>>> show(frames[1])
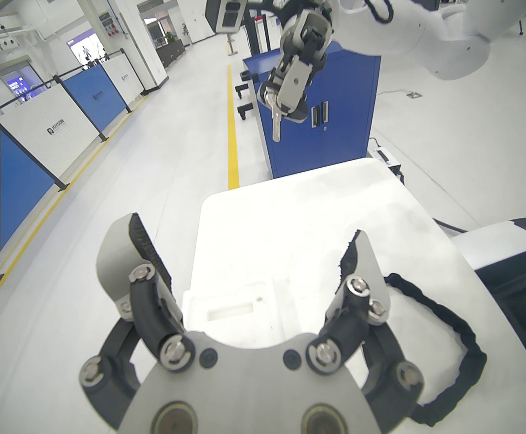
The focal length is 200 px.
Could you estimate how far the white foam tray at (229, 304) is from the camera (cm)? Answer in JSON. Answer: {"answer_cm": 40.4}
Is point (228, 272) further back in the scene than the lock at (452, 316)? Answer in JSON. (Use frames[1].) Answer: {"answer": true}
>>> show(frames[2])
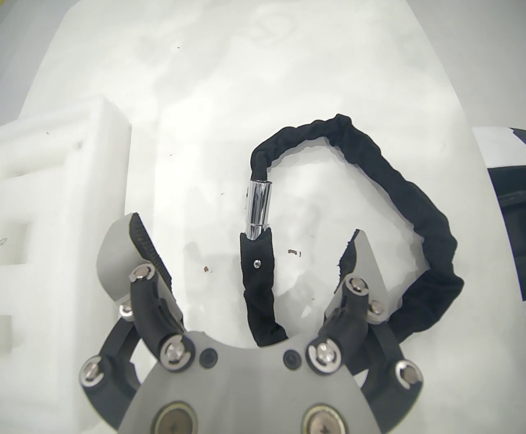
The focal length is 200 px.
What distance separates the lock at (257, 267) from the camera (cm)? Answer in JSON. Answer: {"answer_cm": 16.4}
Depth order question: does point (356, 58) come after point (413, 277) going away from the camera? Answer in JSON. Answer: {"answer": true}
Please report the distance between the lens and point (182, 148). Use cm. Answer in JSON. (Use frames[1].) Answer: {"answer_cm": 245.2}
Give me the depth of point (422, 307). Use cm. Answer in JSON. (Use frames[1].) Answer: {"answer_cm": 33.8}
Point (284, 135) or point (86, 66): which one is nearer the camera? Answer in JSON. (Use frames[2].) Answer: {"answer": "point (284, 135)"}
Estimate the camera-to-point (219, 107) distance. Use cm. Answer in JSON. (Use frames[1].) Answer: {"answer_cm": 305.2}
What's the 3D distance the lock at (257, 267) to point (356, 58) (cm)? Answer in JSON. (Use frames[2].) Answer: {"answer_cm": 27.8}
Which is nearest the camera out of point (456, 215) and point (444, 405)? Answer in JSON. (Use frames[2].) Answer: {"answer": "point (444, 405)"}
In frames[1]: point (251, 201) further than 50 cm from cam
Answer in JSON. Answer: {"answer": true}
